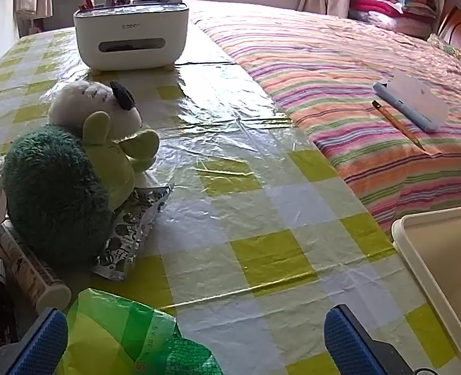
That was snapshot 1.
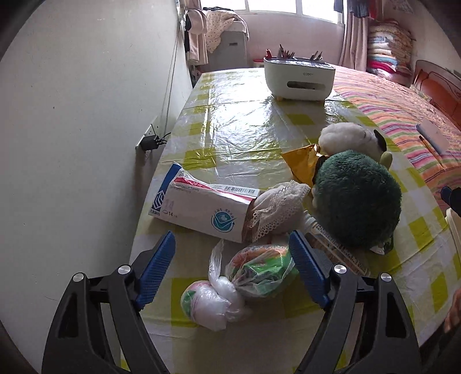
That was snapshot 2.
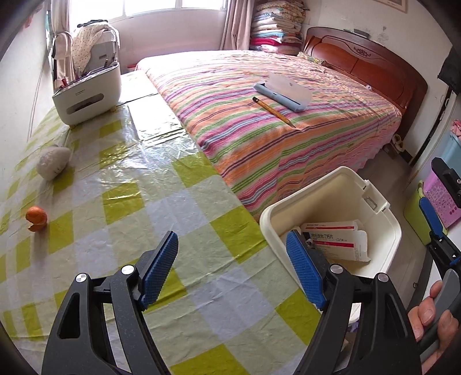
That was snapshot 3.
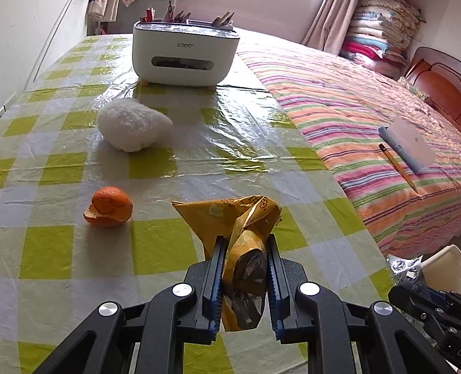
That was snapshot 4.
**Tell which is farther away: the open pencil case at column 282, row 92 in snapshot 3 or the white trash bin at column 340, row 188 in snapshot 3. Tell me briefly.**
Farther: the open pencil case

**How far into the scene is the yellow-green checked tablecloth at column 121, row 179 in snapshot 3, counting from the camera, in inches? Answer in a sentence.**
Its depth is about 8.6 inches.

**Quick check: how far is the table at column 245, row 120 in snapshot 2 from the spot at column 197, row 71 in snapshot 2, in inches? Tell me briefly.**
Estimated: 66.6 inches.

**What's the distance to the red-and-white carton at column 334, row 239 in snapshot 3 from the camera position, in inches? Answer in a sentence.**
I'd estimate 10.6 inches.

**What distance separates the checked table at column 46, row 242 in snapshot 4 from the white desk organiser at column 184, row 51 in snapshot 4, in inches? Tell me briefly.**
Looks like 14.1 inches.

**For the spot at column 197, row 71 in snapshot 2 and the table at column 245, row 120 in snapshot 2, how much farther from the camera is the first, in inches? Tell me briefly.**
47.3 inches, approximately.

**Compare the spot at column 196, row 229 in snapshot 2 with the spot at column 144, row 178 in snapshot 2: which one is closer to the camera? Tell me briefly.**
The spot at column 196, row 229 in snapshot 2, it seems.

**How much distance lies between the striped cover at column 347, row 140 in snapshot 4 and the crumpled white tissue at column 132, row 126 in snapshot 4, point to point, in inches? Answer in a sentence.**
My estimate is 15.1 inches.

